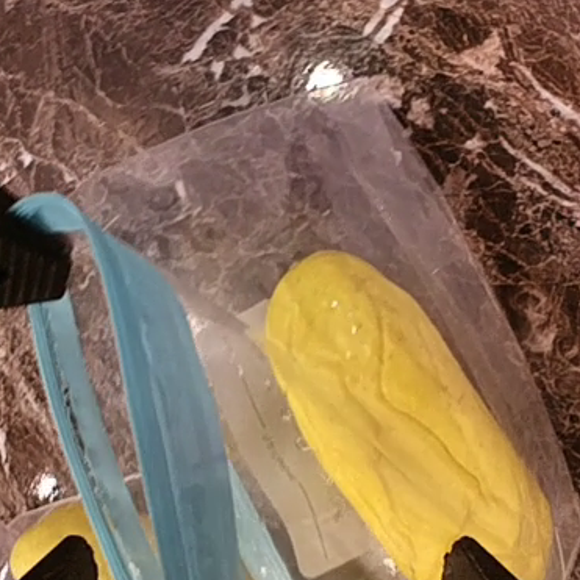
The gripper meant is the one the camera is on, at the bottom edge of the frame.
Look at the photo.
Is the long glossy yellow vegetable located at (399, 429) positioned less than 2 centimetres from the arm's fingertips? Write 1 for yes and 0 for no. 0
